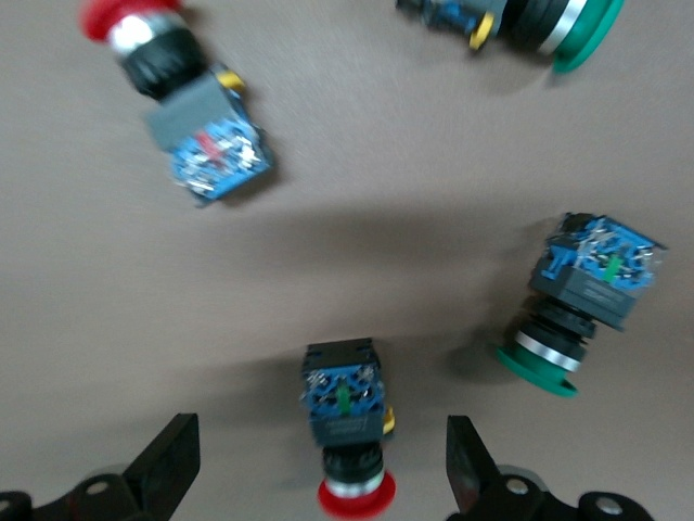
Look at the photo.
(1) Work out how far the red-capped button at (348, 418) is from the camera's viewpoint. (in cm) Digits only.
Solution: 19
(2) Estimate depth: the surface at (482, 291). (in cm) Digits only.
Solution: 21
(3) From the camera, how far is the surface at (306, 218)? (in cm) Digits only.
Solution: 19
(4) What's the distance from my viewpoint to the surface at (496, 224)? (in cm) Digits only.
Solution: 20
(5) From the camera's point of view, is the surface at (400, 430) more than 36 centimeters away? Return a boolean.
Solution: false
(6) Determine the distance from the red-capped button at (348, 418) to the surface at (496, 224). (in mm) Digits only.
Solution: 113
